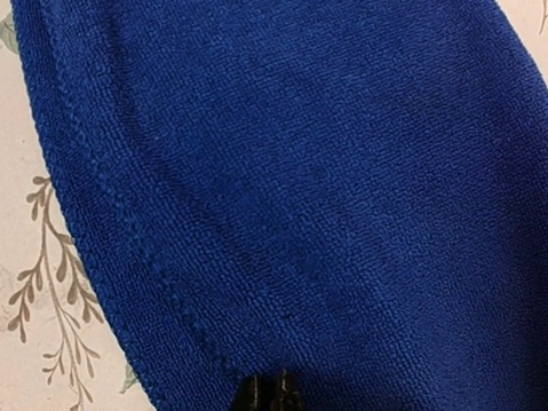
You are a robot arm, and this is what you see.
**Question:** Report the depth value at the surface at (x=10, y=275). A rough figure will do.
**Answer:** 4 inches

**Question:** How far is the surface at (x=33, y=176) to the surface at (x=275, y=220)? A rough figure will do.
**Answer:** 3 inches

**Question:** Can you tell how far the surface at (x=275, y=220) is from the camera? A rough figure will do.
**Answer:** 4 inches

**Question:** Is distance camera to the surface at (x=221, y=388) smaller than 5 inches?
**Answer:** yes

**Question:** How far does the surface at (x=473, y=140) lie from the point of view of this shot? A rough figure will do.
**Answer:** 4 inches

